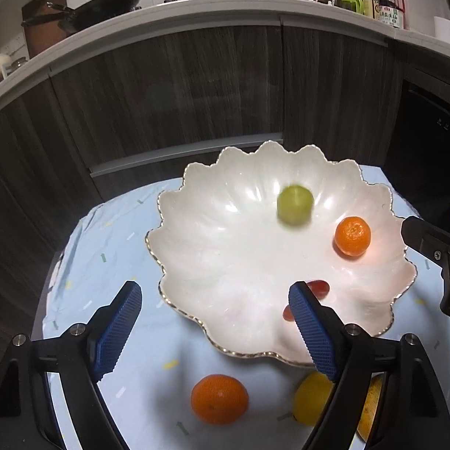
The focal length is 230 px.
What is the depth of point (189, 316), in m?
0.16
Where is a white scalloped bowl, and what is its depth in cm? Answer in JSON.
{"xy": [217, 253], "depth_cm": 26.5}
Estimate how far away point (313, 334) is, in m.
0.08
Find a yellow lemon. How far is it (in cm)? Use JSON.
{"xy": [311, 400], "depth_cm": 11.6}
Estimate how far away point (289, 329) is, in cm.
18.7
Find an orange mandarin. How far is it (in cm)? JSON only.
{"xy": [352, 236], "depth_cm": 21.4}
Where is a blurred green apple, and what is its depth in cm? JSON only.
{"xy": [295, 205], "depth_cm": 26.0}
